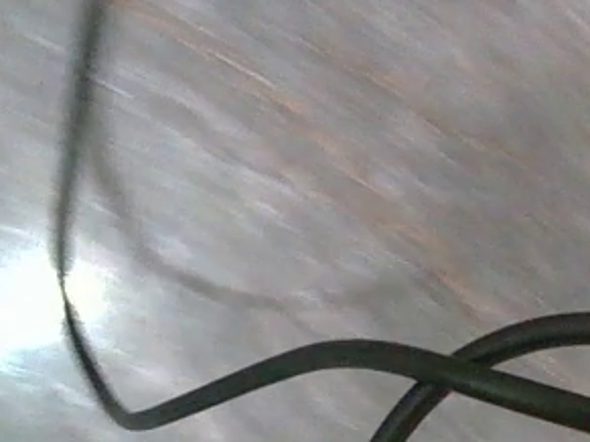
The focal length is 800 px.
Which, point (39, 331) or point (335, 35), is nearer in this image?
point (335, 35)

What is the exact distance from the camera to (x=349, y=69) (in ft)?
0.581

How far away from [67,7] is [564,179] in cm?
11.9

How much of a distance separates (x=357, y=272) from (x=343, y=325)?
0.042 ft

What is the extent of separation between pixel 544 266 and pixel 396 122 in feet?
0.149

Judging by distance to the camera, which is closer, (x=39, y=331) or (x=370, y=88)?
(x=370, y=88)

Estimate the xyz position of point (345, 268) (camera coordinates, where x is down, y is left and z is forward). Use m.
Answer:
(0.011, -0.012, 0.181)

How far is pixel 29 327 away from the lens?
0.659 feet

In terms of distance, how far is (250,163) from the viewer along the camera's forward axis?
0.184 m

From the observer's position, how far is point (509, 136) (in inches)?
6.70

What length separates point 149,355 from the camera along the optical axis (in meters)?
0.194

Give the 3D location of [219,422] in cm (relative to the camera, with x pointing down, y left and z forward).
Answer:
(4.9, 1.8, 19.1)

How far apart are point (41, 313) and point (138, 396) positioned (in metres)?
0.032

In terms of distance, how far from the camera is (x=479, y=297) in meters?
0.174

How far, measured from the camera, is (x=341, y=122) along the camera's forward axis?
0.178 metres

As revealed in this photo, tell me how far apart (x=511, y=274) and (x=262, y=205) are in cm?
5.9

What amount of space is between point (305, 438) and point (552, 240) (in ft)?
0.243

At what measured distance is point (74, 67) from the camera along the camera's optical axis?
19.2 cm

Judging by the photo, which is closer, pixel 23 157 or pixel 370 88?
pixel 370 88

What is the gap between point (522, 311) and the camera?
0.172m

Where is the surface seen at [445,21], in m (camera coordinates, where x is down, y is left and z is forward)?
(-0.042, -0.032, 0.171)
